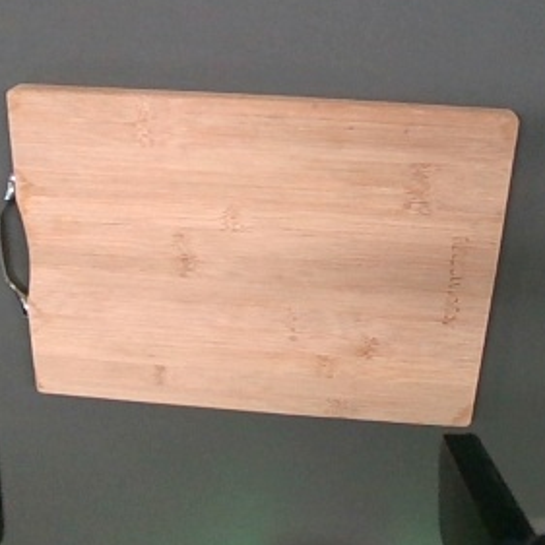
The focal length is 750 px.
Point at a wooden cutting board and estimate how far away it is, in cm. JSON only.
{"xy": [245, 251], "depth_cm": 51.9}
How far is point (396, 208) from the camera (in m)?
0.497
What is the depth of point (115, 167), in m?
0.506
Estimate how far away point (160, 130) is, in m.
0.494
